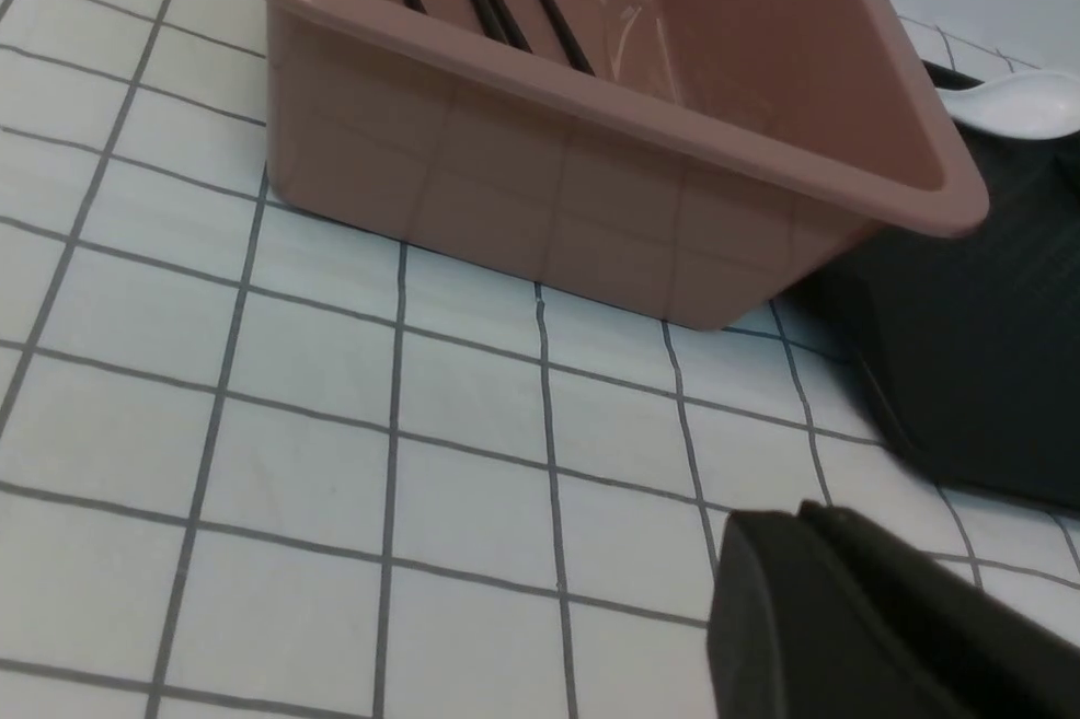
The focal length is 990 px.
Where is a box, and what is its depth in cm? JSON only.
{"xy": [581, 150], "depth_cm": 27.2}
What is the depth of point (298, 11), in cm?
23.3
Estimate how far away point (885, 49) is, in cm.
33.9
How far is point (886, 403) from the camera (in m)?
0.337
